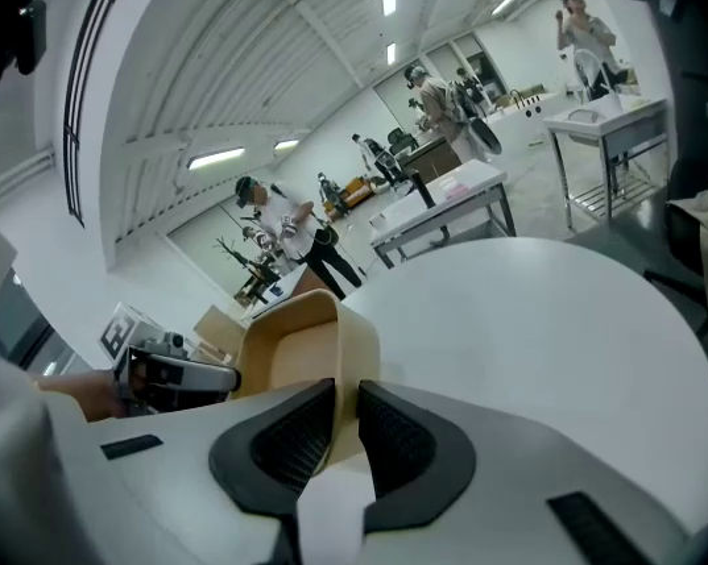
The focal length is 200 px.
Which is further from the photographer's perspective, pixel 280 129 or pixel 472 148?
pixel 280 129

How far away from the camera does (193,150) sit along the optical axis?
2089 millimetres

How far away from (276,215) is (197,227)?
10.649ft

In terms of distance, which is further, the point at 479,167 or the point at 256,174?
the point at 256,174

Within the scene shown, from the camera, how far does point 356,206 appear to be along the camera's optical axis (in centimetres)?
579.4

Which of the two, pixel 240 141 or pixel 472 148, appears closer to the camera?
pixel 472 148

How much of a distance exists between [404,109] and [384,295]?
6.42 metres

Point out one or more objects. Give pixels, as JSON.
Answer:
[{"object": "container", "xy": [301, 340]}]

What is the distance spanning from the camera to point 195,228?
3356 mm

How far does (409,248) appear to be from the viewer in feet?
5.19

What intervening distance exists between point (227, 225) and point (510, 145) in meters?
5.65

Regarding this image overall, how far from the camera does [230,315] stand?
335.1 cm

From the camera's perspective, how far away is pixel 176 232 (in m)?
2.97

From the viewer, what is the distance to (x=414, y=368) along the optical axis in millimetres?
193

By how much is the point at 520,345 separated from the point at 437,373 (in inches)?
3.20

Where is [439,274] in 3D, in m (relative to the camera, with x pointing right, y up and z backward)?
(0.119, 0.011, -0.266)

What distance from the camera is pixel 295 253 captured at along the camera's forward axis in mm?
1738

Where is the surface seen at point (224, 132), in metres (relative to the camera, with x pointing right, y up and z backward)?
(-2.010, 2.380, -2.339)
